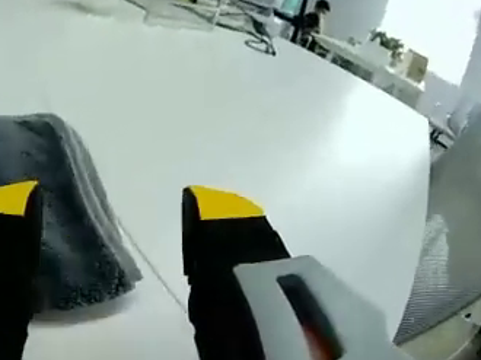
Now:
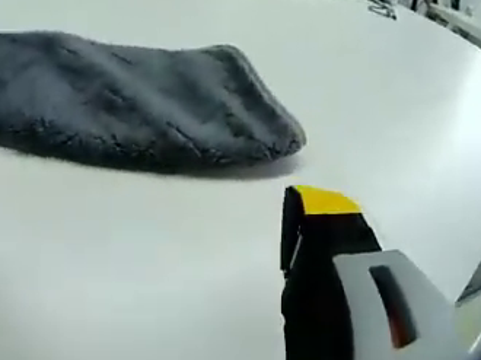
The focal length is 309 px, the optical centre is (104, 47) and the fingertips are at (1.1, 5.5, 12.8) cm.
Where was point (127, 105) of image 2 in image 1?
out of view
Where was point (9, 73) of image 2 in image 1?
out of view
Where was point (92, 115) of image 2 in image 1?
out of view
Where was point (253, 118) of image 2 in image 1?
[66, 243]
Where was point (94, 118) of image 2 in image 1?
out of view
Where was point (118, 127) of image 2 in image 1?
out of view
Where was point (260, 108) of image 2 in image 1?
[78, 227]
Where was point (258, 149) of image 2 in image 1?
[68, 298]
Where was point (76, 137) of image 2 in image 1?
out of view
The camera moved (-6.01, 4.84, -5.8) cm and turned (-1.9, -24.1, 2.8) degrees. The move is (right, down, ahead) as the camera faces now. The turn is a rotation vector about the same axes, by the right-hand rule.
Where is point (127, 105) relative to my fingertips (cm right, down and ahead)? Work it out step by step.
Match in image 1: out of view, so can't triangulate
Depth by eye ≈ 20.6 cm
Right of the camera = (x - centre x) * depth / focal length = (127 - 104) * 20.6 / 309 = 1.5 cm
Down from the camera = (y - centre y) * depth / focal length = (105 - 47) * 20.6 / 309 = 3.9 cm
From the fingertips = (right, down, depth) - fingertips = (1.5, 3.9, 20.6) - (1.1, 5.5, 12.8) = (0.4, -1.6, 7.8) cm
Would closing now pinch that exact spot? no
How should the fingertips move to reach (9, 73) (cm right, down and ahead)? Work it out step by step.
Match in image 1: out of view, so can't triangulate
Depth by eye ≈ 24.9 cm
Right of the camera ≈ -8.0 cm
Down from the camera ≈ 2.2 cm
From the fingertips = (right, down, depth) - fingertips = (-8.0, 2.2, 24.9) - (1.1, 5.5, 12.8) = (-9.1, -3.3, 12.1) cm
Would closing now pinch that exact spot? no
